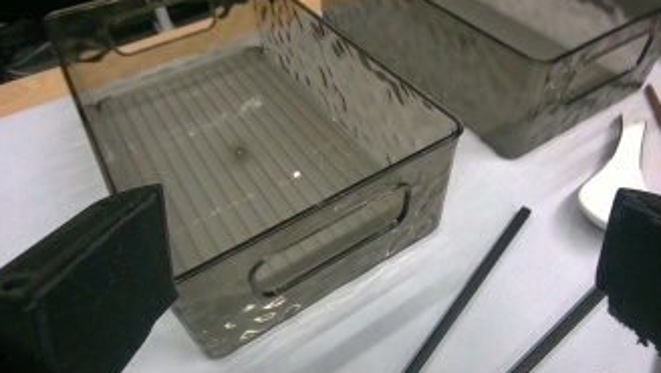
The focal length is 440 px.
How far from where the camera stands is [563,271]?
23.6 cm

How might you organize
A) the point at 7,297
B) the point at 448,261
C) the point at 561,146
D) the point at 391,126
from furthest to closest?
the point at 561,146, the point at 391,126, the point at 448,261, the point at 7,297

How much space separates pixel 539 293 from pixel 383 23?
0.770ft

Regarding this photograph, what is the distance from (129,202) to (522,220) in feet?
0.767

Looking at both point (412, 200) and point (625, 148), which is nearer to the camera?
point (412, 200)

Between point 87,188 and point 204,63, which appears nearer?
point 87,188

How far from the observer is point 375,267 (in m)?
0.245

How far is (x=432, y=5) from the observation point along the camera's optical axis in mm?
290

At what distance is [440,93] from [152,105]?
228 mm

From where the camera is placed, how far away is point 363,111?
28.8 centimetres

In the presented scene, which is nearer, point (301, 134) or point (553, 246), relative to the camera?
point (553, 246)

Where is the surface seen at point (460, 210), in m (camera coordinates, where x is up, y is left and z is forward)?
(-0.015, -0.081, 0.269)

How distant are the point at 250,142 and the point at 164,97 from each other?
98 mm

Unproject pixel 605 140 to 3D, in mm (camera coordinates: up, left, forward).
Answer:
(33, -195, 303)

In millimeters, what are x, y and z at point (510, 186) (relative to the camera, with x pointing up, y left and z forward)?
(0, -117, 279)

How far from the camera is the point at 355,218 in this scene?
0.873ft

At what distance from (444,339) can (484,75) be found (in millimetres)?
165

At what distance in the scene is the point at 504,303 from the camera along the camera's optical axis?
226mm

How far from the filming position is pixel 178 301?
0.555ft

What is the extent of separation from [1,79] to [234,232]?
156.7 cm

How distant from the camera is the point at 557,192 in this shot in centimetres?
27.3

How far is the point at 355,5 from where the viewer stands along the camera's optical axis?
0.375 m

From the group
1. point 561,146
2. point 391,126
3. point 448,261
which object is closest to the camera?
point 448,261
